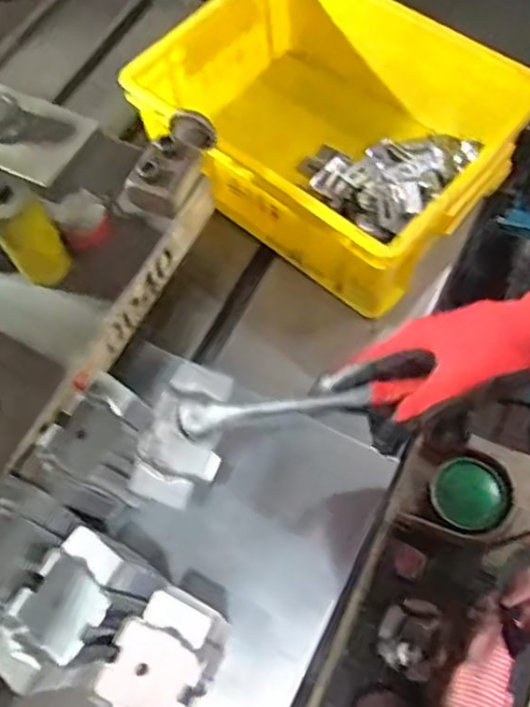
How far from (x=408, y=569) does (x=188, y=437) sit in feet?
1.137

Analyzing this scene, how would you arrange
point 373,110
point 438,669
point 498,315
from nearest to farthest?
point 498,315 → point 438,669 → point 373,110

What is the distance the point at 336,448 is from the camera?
0.608 meters

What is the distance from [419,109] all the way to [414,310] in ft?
0.768

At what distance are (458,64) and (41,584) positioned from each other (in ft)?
1.986

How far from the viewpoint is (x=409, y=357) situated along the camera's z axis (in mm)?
427

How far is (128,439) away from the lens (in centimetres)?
49.0

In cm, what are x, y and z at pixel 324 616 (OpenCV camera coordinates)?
(4.9, 21.2, 57.1)

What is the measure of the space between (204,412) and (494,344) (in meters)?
0.189

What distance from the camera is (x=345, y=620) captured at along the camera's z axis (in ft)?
2.316

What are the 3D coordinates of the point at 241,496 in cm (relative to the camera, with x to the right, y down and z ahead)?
(-2.0, 12.1, 59.5)

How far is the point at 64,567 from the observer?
450 millimetres

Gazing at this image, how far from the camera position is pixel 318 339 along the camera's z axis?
25.91 inches

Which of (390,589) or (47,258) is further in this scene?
(390,589)

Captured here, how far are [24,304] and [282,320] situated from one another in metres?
0.247

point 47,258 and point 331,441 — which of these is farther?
point 331,441

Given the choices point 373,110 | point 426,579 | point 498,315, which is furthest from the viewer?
point 373,110

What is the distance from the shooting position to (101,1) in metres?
0.889

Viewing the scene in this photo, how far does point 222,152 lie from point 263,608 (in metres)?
0.393

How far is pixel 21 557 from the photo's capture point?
0.459 meters

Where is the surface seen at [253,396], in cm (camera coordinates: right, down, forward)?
(-1.0, 3.8, 63.6)

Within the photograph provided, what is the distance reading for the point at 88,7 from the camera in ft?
2.849
